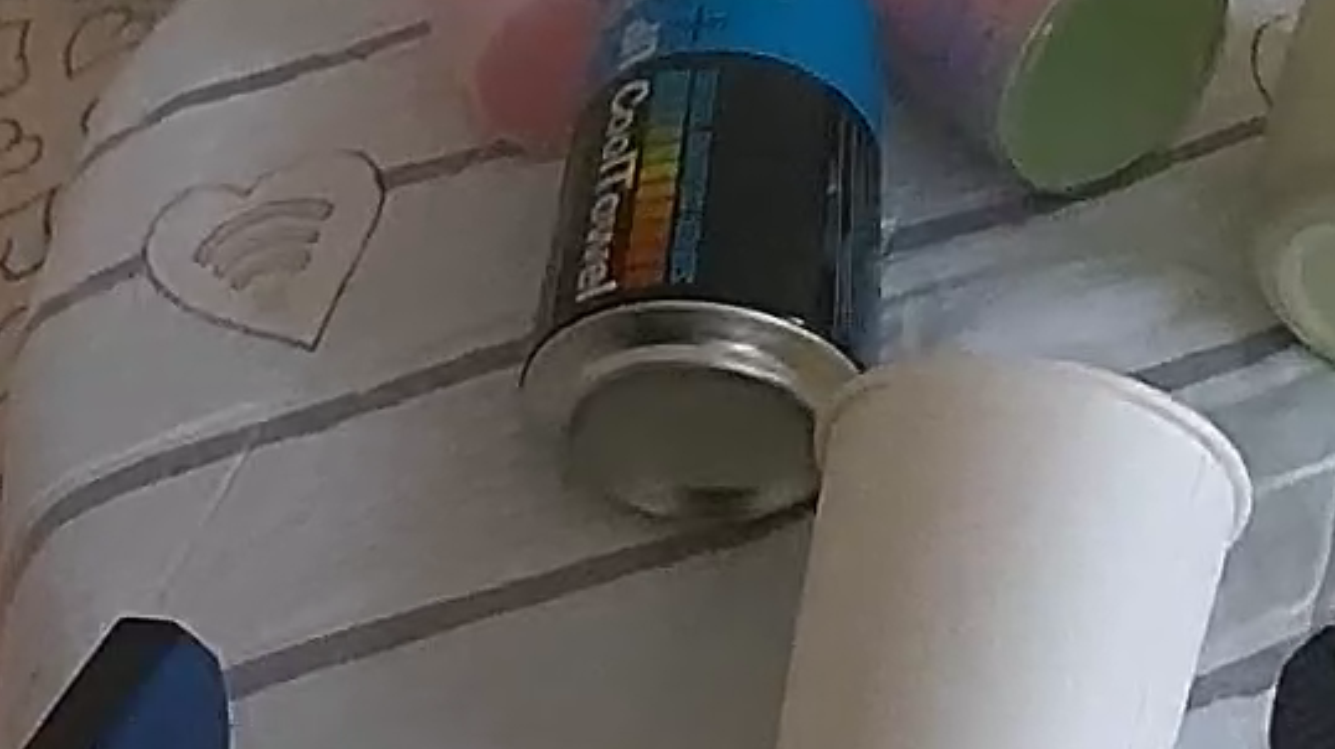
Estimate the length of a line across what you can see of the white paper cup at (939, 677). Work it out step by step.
Actual span: about 5.8 cm
Endpoints: (792, 653), (1181, 717)
Apparent span = sqrt((1181 - 792)^2 + (717 - 653)^2) = 394 px
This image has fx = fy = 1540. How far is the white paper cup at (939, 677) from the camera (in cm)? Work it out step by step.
Depth = focal length * actual span / apparent span = 1540 * 5.8 / 394 = 22.7 cm
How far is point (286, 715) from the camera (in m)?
0.27
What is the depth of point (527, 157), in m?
0.37
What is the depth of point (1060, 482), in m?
0.22
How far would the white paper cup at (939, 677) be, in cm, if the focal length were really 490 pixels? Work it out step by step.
Depth = focal length * actual span / apparent span = 490 * 5.8 / 394 = 7.2 cm
